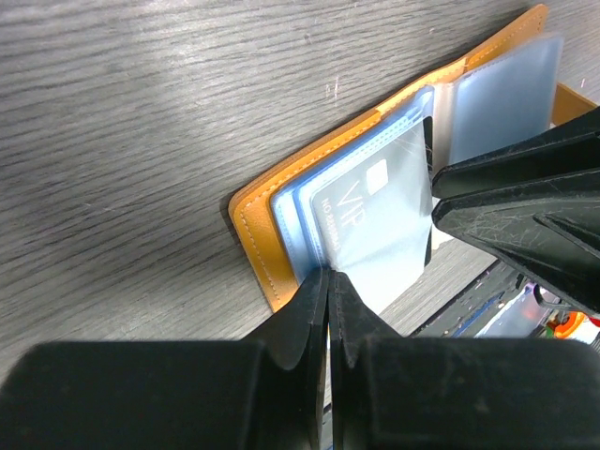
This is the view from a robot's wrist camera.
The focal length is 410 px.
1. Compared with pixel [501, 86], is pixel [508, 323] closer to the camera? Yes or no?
no
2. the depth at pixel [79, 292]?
about 0.099 metres
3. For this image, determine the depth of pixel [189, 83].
about 0.090 metres
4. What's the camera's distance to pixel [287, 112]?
about 0.111 metres
